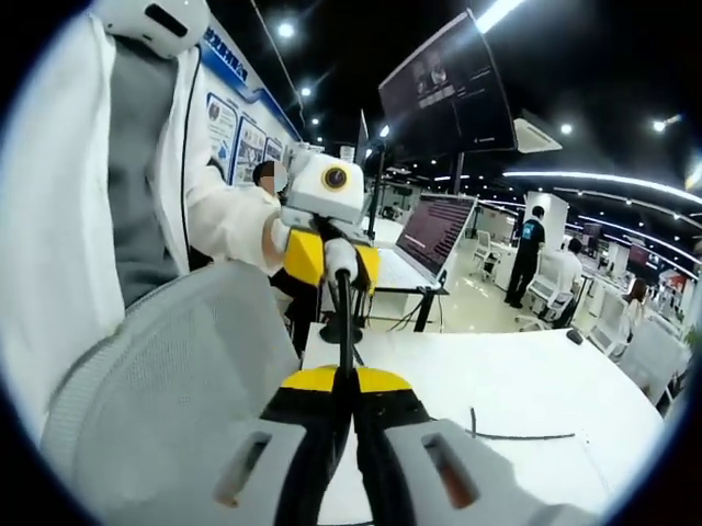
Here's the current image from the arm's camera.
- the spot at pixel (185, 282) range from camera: 8.3 inches
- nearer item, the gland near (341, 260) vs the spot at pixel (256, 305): The gland near (341, 260)
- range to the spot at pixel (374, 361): 18.5 inches
